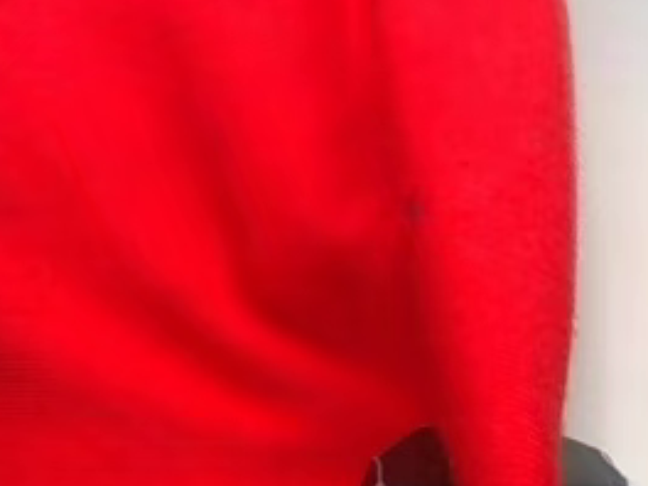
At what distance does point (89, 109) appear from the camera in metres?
0.127

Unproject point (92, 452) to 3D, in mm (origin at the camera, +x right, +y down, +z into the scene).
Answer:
(-25, 22, 102)

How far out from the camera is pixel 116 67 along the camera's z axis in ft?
0.424

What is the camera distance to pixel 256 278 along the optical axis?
108mm

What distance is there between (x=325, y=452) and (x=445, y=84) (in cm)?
3.9

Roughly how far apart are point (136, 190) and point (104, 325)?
1.9cm

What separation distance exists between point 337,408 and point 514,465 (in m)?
0.035

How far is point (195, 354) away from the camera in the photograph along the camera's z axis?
10.6 cm

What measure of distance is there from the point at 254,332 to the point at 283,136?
0.024m

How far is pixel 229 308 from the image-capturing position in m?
0.108

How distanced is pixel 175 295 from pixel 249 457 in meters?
0.021

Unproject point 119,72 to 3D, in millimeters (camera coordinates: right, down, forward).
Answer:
(-26, -21, 129)

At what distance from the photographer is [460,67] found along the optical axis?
0.097m

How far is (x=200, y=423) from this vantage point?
103mm

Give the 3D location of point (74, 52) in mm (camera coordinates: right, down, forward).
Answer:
(-32, -24, 132)

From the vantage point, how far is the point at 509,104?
3.61 inches

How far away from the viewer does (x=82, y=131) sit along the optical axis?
126mm
